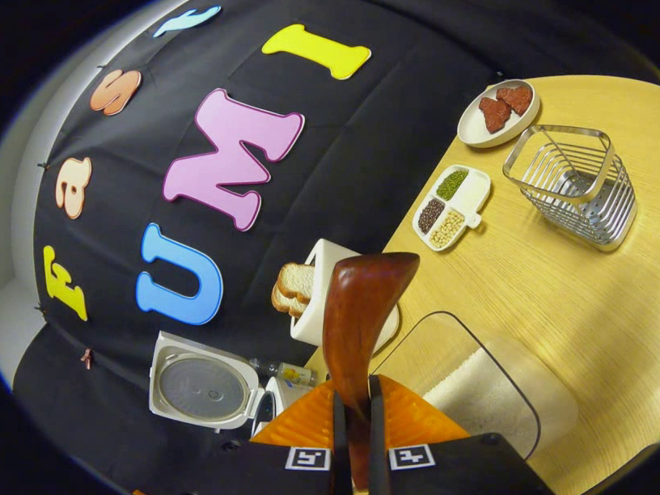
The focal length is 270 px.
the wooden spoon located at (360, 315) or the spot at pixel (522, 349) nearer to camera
The wooden spoon located at (360, 315)

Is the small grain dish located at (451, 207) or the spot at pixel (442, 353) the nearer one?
The spot at pixel (442, 353)

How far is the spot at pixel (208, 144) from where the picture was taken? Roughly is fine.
58 centimetres

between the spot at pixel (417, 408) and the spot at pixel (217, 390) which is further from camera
The spot at pixel (217, 390)

